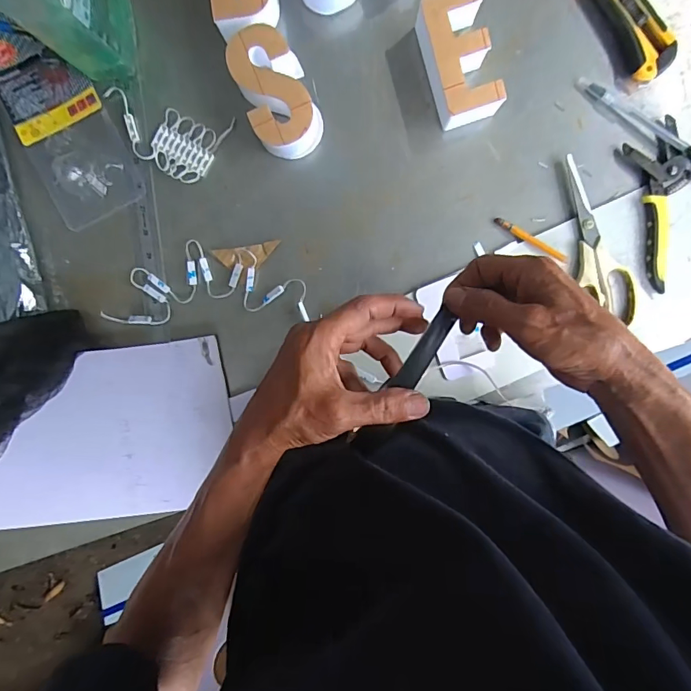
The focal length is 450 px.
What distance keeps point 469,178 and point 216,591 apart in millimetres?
454

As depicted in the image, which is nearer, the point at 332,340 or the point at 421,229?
the point at 332,340

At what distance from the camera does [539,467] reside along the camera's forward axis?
0.324m

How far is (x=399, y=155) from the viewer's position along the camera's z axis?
48.1cm

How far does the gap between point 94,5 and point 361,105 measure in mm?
256

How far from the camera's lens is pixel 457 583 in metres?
0.238

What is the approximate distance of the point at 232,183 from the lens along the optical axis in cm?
48.9

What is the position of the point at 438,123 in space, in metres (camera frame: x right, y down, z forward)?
(0.099, -0.235, 0.478)

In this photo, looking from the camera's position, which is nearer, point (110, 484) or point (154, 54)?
point (154, 54)

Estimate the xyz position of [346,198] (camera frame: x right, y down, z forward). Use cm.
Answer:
(0.1, -15.8, 48.5)

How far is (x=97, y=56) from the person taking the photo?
427mm

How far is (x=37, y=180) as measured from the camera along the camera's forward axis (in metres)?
0.498

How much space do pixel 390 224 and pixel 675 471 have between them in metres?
0.336

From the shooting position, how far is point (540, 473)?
1.038 feet

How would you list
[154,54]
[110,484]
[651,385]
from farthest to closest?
[110,484], [154,54], [651,385]

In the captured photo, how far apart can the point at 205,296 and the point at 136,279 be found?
7.8 cm

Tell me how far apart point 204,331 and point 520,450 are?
35.3cm

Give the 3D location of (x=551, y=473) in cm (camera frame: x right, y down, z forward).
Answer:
(14.5, 9.0, 31.7)

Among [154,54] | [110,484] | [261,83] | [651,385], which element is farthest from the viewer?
[110,484]

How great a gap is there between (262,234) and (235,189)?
0.179 feet

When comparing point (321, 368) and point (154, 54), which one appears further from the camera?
point (154, 54)

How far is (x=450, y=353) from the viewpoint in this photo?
50.1 cm

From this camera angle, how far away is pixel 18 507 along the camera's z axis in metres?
0.559
